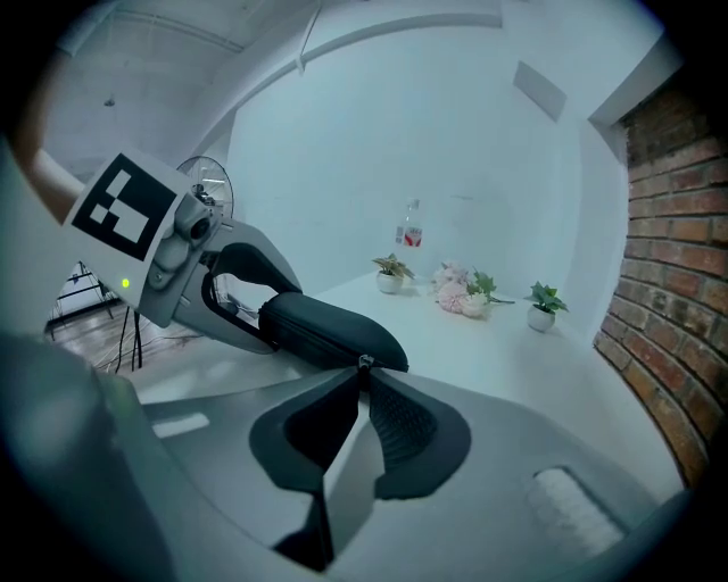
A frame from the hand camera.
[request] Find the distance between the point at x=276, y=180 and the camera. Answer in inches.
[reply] Around 35.2 in.
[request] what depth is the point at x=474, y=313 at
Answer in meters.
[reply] Close to 0.281 m.
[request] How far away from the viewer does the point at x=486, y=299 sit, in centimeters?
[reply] Roughly 27.7 cm.
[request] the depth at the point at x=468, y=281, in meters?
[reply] I'd say 0.313 m.
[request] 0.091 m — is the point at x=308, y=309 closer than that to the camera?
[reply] no
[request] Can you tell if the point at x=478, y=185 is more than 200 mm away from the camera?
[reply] yes
